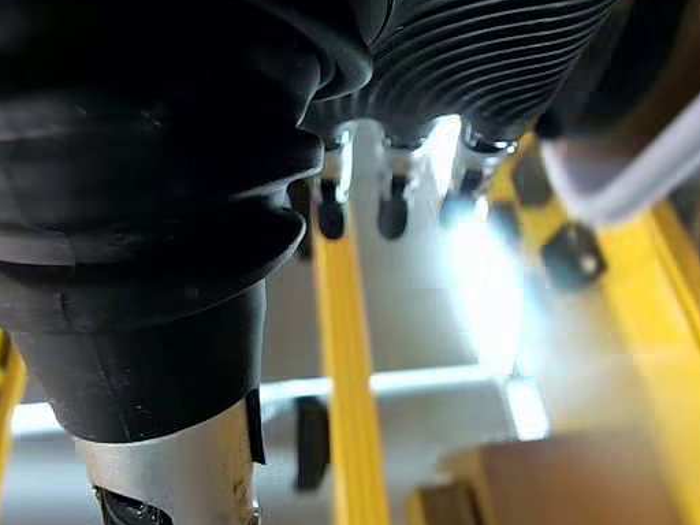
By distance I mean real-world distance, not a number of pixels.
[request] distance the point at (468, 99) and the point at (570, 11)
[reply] The distance separating the point at (468, 99) and the point at (570, 11) is roughly 0.029 metres.
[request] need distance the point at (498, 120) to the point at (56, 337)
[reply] The direct distance between the point at (498, 120) and the point at (56, 337) works out to 0.109 metres.
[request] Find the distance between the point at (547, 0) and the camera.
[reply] Judging by eye, the point at (547, 0) is 0.077 metres from the camera.
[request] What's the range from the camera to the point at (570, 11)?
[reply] The distance between the camera and the point at (570, 11) comes out to 0.079 metres.
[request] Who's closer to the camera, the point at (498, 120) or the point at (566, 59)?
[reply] Measured from the camera, the closer of the point at (498, 120) and the point at (566, 59) is the point at (566, 59).
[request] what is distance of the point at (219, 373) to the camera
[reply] The point at (219, 373) has a depth from the camera of 0.066 metres.
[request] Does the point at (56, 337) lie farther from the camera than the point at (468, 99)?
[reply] no
